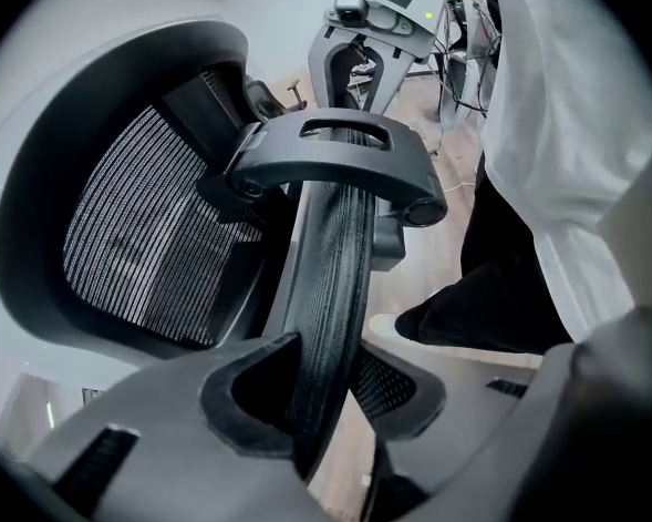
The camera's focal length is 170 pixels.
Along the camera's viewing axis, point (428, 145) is 42.9 in out.
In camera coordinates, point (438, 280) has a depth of 30.2 in.
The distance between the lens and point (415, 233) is 35.4 in.
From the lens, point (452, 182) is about 35.9 in away.
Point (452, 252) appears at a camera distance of 31.0 in.
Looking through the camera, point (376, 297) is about 33.5 in away.
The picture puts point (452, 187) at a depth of 35.4 in.
